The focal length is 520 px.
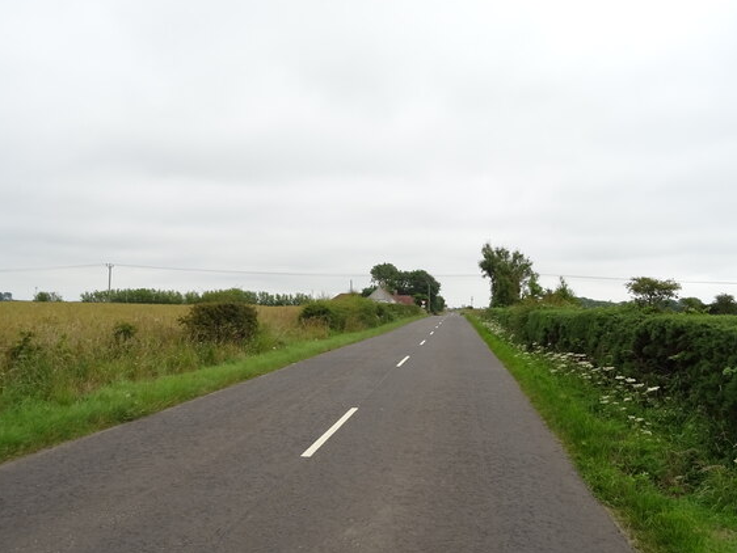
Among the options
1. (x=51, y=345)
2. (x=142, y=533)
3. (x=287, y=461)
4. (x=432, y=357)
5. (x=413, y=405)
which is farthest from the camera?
(x=432, y=357)

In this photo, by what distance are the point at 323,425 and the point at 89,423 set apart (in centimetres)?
344

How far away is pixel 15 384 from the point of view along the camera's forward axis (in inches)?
363

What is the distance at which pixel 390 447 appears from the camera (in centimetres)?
665

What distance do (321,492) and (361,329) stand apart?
32.4 metres

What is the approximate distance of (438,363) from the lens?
1631 centimetres

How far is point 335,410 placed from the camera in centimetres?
884

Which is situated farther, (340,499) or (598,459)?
(598,459)

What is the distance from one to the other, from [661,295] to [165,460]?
18435 mm

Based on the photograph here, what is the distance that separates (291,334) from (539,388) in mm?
14814

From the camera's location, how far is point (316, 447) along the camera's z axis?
6517 millimetres

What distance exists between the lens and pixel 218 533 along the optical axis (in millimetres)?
4019

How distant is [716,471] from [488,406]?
14.3 ft

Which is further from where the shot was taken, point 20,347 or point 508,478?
point 20,347

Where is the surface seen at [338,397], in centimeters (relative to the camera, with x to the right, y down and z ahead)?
(-57, 238, 1009)

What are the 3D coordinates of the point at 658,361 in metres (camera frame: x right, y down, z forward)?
(5.02, 1.47, 8.91)

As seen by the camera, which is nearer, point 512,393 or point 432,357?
point 512,393

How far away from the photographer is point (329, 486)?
512 cm

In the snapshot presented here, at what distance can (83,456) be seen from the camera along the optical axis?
6.10 metres

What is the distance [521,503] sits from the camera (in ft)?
15.6

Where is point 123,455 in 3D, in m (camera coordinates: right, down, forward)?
(-2.90, 2.13, 6.15)

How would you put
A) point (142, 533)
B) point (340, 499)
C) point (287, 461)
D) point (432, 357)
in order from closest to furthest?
point (142, 533)
point (340, 499)
point (287, 461)
point (432, 357)

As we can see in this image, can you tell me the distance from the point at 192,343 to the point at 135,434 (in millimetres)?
8764
